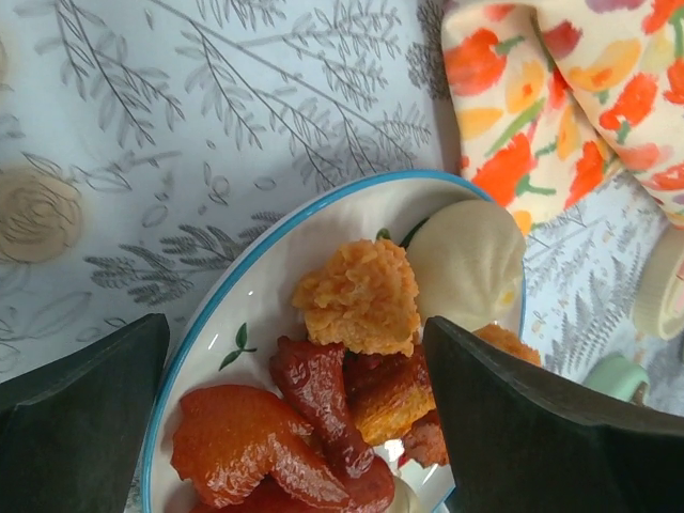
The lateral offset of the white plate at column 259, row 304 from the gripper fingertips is 1.2 cm left.
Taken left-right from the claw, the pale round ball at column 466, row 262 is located 5.9 cm right.
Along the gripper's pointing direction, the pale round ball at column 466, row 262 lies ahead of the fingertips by 2.1 cm.
